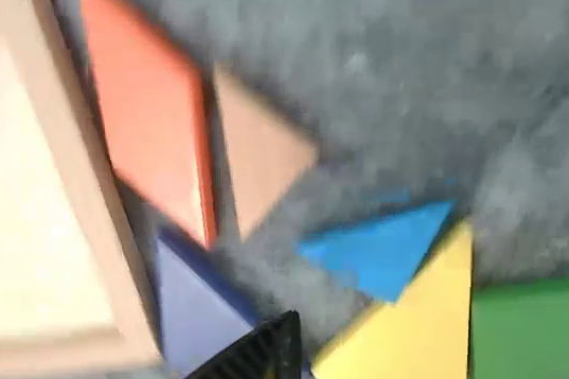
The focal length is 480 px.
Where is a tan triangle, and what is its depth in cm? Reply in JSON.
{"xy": [256, 147], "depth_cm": 12.9}
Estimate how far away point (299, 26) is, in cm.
12.5
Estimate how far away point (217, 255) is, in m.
0.151
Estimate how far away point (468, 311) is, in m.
0.146
